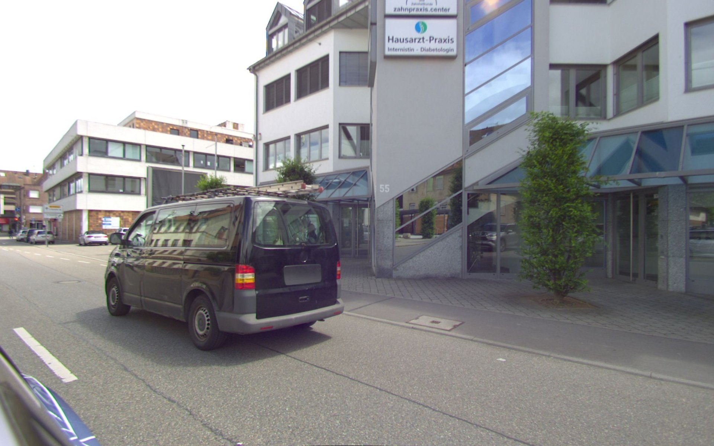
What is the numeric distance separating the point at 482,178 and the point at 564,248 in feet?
12.0

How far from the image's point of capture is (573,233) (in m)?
6.82

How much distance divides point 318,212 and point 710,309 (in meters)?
7.18

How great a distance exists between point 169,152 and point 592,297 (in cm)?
4668

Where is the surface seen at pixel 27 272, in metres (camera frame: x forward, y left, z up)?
(13.37, 11.67, -1.79)

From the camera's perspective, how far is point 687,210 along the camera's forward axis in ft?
27.2

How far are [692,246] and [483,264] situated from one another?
691 cm

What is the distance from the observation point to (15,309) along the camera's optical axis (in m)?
6.88

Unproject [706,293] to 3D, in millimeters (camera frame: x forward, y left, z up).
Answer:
(8120, -7767, -1517)

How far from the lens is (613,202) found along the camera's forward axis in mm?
10469

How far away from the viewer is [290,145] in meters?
19.1

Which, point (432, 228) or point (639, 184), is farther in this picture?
point (432, 228)

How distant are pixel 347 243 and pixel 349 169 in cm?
1219

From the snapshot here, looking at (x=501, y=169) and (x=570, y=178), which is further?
(x=501, y=169)

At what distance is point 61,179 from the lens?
4494 cm

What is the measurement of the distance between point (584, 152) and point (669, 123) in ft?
11.1

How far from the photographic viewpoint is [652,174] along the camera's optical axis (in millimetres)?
7439

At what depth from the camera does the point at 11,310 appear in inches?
270

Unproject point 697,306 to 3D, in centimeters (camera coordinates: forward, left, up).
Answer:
(684, -638, -151)

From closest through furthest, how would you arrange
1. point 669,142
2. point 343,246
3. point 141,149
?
point 343,246 → point 669,142 → point 141,149

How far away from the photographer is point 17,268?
14.9 meters

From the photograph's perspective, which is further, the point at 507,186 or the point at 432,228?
the point at 432,228

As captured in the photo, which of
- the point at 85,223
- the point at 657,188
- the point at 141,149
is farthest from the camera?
the point at 141,149
